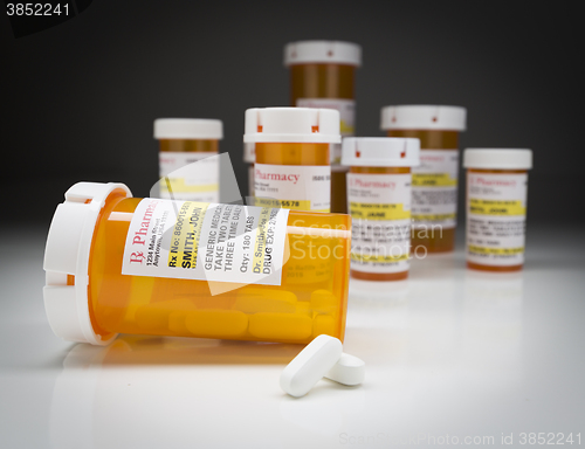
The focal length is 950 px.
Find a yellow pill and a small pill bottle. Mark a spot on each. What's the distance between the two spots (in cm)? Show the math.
Yellow pill: at (281, 326), depth ≈ 26.1 cm
Small pill bottle: at (188, 269), depth ≈ 25.5 cm
Difference in the image plane ≈ 2.9 cm
Depth difference = 26.1 - 25.5 = 0.6 cm
Distance = √(difference in the image plane² + depth difference²) = √(2.9² + 0.6²) = 3.0 cm
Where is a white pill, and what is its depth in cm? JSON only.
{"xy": [310, 365], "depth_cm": 23.7}
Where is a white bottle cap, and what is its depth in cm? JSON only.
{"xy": [74, 261], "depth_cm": 25.0}
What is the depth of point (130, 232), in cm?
25.7
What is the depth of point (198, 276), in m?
0.255
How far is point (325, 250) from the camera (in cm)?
26.4
